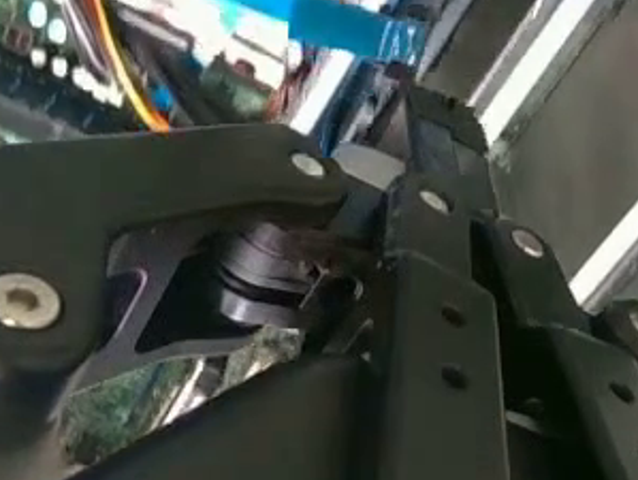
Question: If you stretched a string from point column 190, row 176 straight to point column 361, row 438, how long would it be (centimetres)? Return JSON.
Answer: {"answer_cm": 3.8}

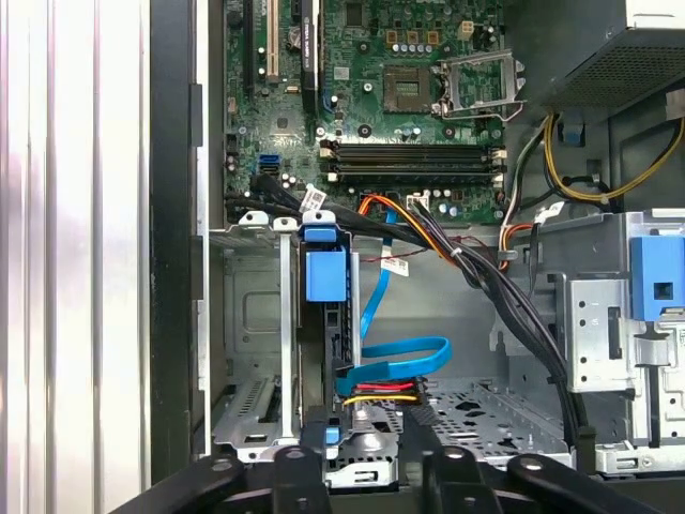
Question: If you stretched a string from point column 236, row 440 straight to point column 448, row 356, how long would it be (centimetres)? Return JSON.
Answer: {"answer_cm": 12.2}

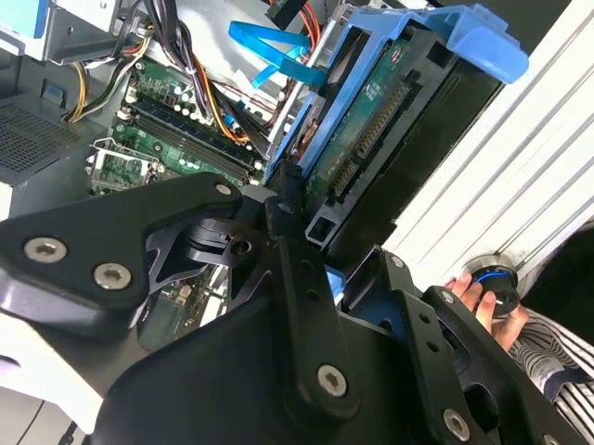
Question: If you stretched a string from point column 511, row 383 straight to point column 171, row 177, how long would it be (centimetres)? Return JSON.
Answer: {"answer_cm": 39.4}

